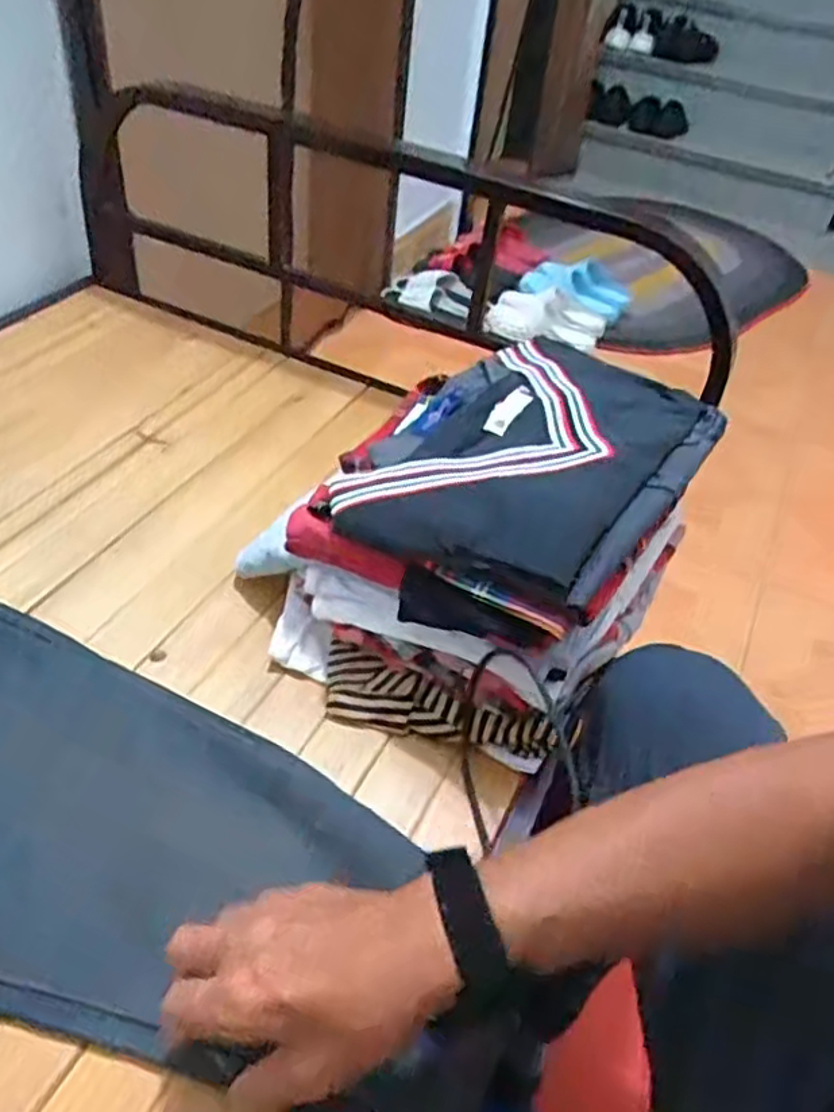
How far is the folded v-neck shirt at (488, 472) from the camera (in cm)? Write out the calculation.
Opposite edges: (335, 481), (598, 586)
True span ≈ 22.4 cm
Apparent span = sqrt((598 - 335)^2 + (586 - 481)^2) = 283 px
Focal length ≈ 820 px
Depth = focal length * true span / apparent span = 820 * 22.4 / 283 = 64.9 cm
